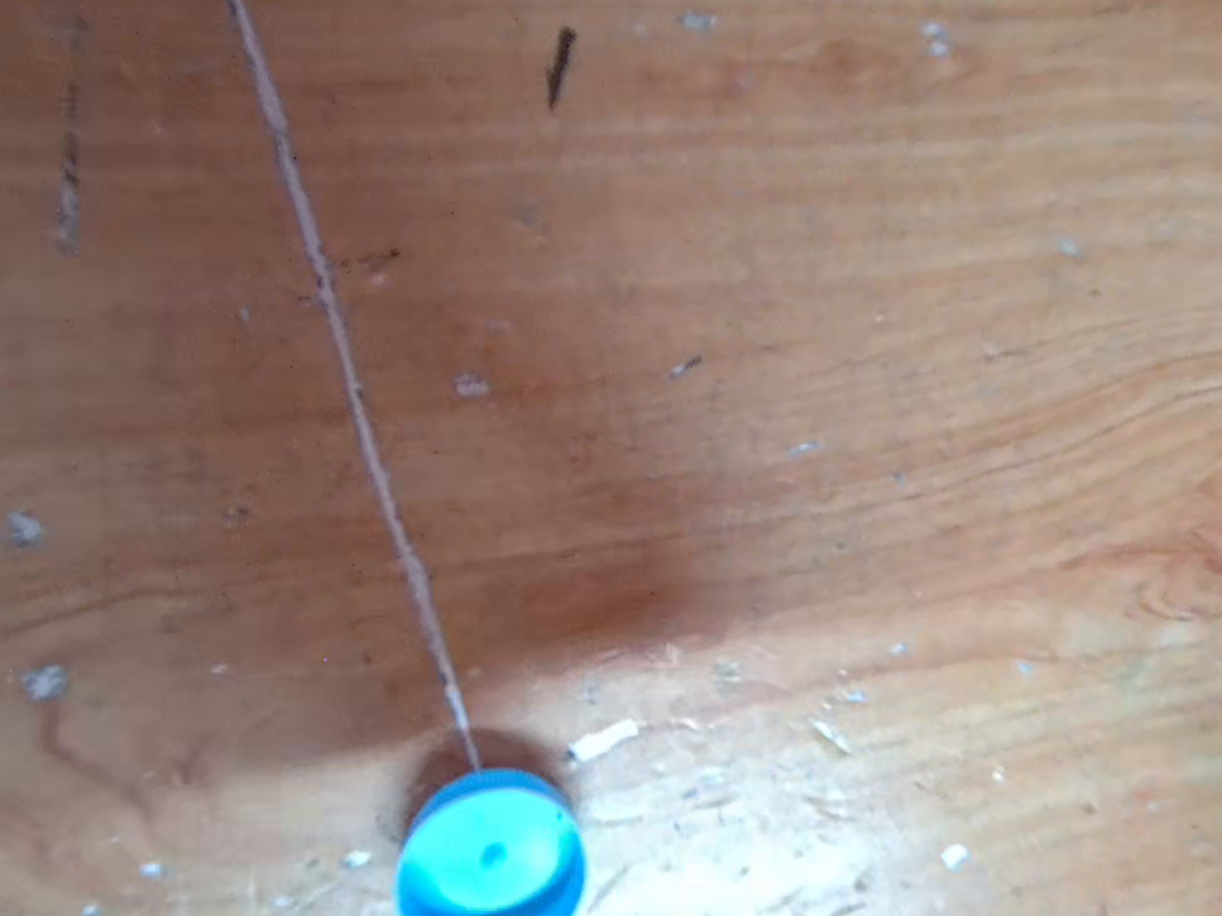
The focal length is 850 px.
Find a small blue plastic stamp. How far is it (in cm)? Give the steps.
Position in the image: (494, 847)
Opposite edges: (398, 869), (585, 869)
Apparent size = 585 - 398 = 187 px
Actual size: about 2.6 cm
Depth = focal length * actual size / apparent size = 850 * 2.6 / 187 = 11.8 cm
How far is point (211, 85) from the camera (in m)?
0.100
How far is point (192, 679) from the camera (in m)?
0.111
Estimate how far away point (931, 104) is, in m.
0.127
